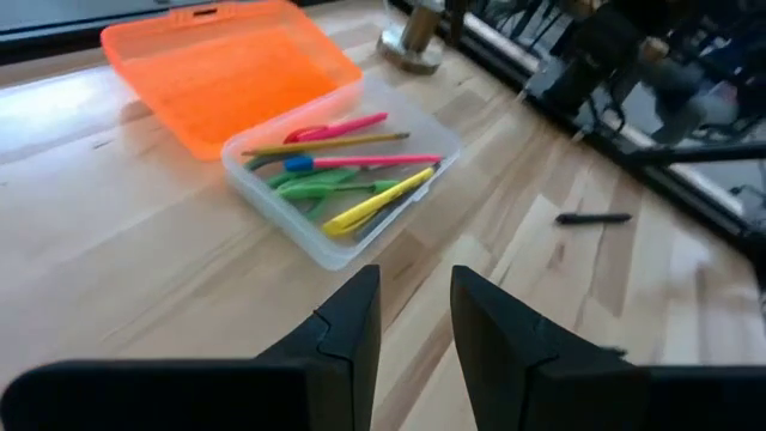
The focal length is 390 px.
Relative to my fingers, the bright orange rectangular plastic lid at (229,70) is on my left.
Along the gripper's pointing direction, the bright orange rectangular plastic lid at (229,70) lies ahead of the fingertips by 0.308 metres.
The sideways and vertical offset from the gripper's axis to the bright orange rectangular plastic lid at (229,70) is 0.165 metres to the left and 0.064 metres up.
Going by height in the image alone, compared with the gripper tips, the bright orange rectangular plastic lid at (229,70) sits higher.
